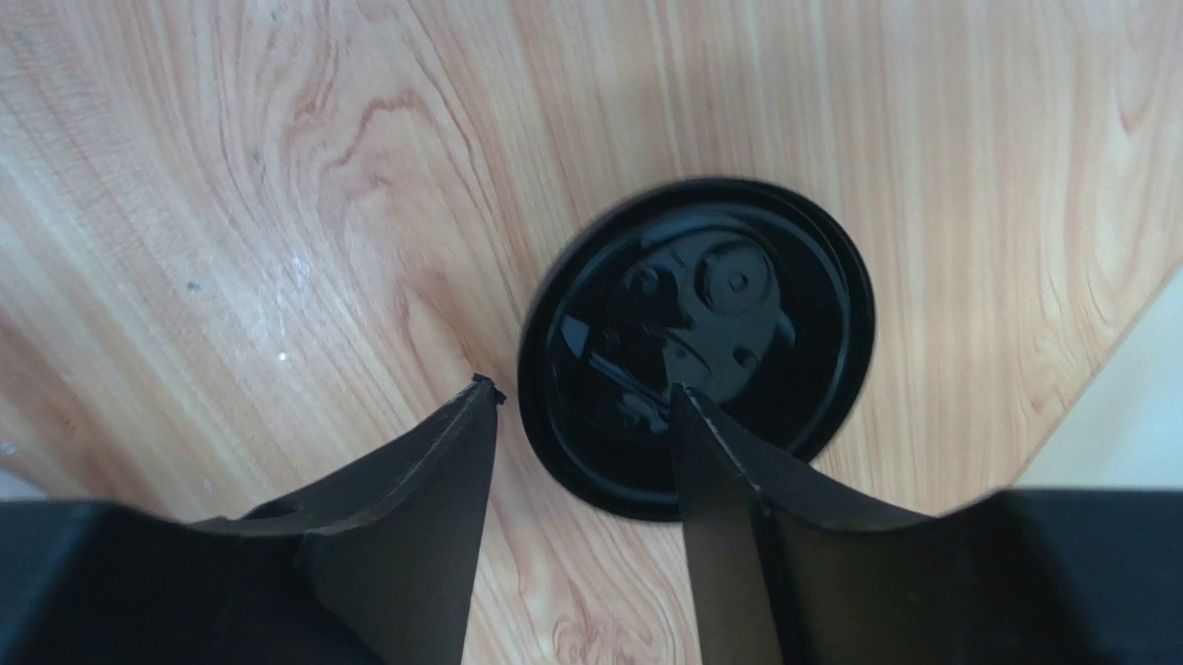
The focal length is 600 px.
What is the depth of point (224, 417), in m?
0.152
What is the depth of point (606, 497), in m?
0.174
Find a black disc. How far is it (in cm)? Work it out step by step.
Position in the image: (704, 294)
Edges: (522, 417), (863, 264)
Size in pixels = sqrt((863 - 522)^2 + (417 - 264)^2) = 374 px
True size ≈ 10.1 cm
Distance = focal length * true size / size in pixels = 600 * 10.1 / 374 = 16.2 cm
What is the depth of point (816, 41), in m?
0.138
